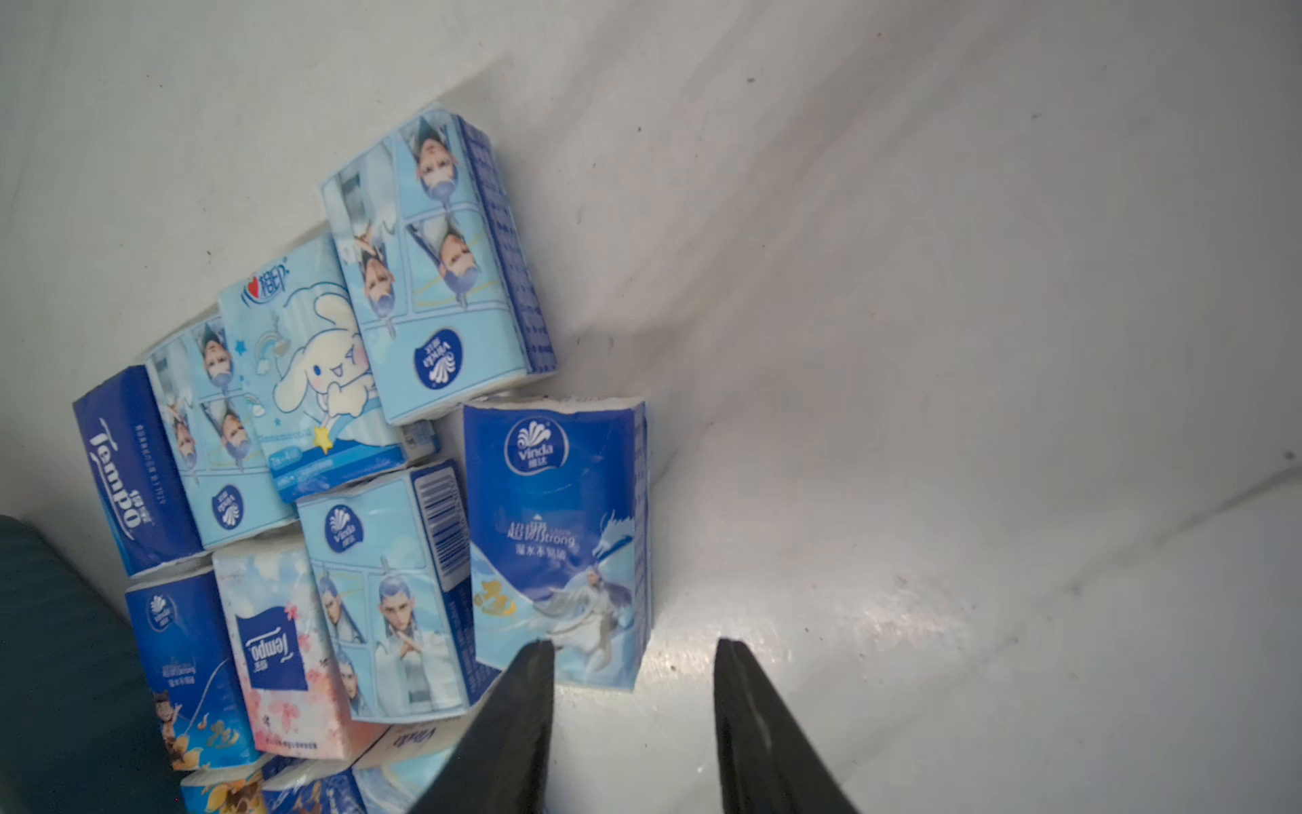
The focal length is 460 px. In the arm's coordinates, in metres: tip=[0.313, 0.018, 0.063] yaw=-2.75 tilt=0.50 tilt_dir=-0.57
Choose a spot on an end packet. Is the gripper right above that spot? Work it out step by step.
End packet: pixel (562, 542)
Going straight down, the gripper lands at: (682, 569)
Gap right in the image ≈ -0.022 m
Gap up in the image ≈ 0.019 m
Image right, in the arm's axes = (cos(yaw), sin(yaw)) = (cos(-2.75), sin(-2.75)) = (-0.924, -0.382)
Image up, in the arm's axes = (-sin(yaw), cos(yaw)) = (0.382, -0.924)
Move = gap right × image right + gap up × image up = -0.022 × (-0.924, -0.382) + 0.019 × (0.382, -0.924) = (0.028, -0.009) m
Target = tip + move = (0.313, 0.018) + (0.028, -0.009) = (0.341, 0.009) m
Length of the move = √(0.028² + (-0.009)²) = 0.029 m
Lined up (within 0.02 m)? 0.029 ≥ 0.02, so no
